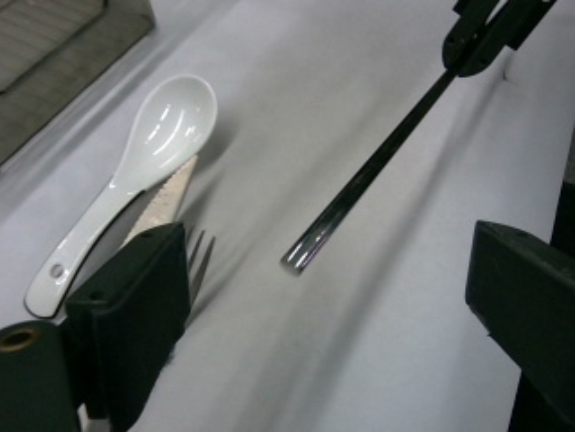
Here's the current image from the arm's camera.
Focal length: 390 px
- pixel (254, 362) vs the white ceramic spoon at (160, 143) nearer camera: pixel (254, 362)
- the pale serrated utensil at (168, 197) depth: 17.9 centimeters
- pixel (164, 413) depth estimate: 15.2 centimeters
- pixel (457, 305) distance to camera: 17.2 centimeters
